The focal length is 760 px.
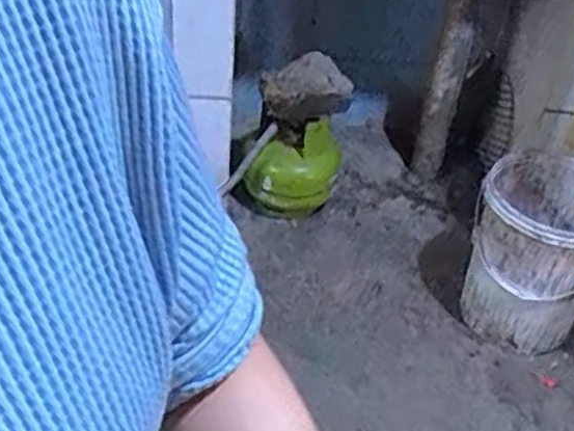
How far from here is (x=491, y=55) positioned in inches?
83.60

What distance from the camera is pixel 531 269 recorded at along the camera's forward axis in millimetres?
1537

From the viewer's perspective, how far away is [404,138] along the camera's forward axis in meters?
2.385

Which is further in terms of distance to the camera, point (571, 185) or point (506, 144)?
point (506, 144)

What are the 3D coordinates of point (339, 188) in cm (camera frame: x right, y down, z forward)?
(15.7, -7.9, 224.4)

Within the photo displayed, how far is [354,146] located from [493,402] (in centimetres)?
97.9

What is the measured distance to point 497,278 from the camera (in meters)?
1.624

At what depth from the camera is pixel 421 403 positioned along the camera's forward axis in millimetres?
1611

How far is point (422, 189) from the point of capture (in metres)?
2.208

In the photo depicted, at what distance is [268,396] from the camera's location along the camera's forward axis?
357mm

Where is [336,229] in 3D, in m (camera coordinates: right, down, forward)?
(0.137, 0.037, 2.080)

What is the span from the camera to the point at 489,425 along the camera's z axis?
5.094 feet

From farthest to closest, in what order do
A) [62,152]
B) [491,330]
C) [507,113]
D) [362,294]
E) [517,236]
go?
[507,113] > [362,294] > [491,330] > [517,236] > [62,152]

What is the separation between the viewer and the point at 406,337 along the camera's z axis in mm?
1770

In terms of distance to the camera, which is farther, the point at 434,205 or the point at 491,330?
the point at 434,205

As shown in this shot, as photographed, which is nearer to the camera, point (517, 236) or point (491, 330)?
point (517, 236)

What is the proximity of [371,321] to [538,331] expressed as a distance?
390mm

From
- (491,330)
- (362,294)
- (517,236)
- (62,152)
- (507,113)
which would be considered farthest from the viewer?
(507,113)

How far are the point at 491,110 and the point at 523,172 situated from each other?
1.242ft

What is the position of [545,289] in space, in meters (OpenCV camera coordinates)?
(0.528, 0.150, 1.526)

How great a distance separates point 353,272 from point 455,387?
45.0 cm

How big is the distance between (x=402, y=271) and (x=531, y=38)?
0.690m

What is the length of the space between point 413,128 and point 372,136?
0.421ft
